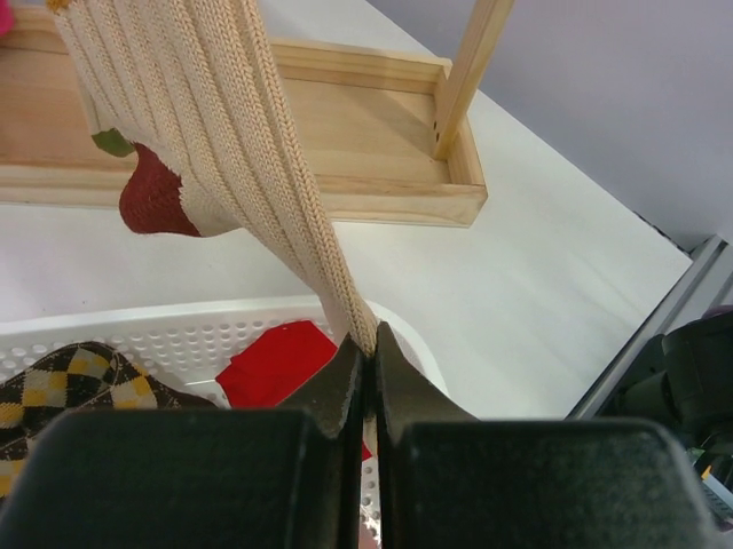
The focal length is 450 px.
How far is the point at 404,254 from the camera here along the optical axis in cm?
46.7

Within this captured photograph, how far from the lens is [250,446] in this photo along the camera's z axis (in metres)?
0.033

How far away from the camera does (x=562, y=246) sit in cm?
51.3

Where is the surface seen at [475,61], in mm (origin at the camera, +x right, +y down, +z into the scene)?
(99, -208, 430)

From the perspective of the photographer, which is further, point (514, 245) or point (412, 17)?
point (412, 17)

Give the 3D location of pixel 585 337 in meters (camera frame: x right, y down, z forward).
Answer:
(0.216, 0.063, 0.453)

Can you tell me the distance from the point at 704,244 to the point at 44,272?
0.737 metres

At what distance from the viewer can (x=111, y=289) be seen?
1.274ft

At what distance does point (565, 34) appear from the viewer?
57.5 centimetres

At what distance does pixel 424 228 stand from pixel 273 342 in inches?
9.16

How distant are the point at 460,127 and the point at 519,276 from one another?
0.178m

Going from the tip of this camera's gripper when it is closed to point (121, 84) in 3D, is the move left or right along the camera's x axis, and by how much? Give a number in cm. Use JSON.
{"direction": "left", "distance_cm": 6.6}

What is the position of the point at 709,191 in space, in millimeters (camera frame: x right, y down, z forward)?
(417, -105, 551)

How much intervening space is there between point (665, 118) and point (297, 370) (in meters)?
0.535

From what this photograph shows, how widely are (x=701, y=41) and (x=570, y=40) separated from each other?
5.72 inches

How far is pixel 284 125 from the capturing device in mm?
96

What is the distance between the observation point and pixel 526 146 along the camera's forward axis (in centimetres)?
59.6

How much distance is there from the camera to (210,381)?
1.174 ft

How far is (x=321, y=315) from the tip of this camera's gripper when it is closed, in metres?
0.183

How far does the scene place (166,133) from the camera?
116 millimetres

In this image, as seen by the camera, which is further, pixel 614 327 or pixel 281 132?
pixel 614 327

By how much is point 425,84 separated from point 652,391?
445 millimetres

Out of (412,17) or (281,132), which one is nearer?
(281,132)

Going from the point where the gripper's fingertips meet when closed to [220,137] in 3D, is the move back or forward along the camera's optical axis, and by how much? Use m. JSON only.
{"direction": "back", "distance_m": 0.045}

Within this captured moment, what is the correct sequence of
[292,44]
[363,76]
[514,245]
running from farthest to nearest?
[363,76] > [292,44] > [514,245]

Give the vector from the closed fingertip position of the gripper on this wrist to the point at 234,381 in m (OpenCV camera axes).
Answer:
(-0.100, 0.059, 0.180)

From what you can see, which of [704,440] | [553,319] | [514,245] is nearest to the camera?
[704,440]
